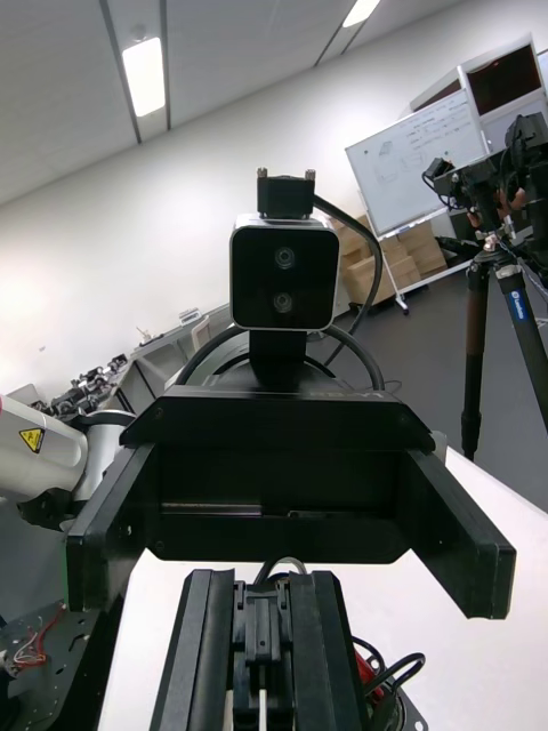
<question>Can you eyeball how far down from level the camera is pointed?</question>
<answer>approximately 15°</answer>
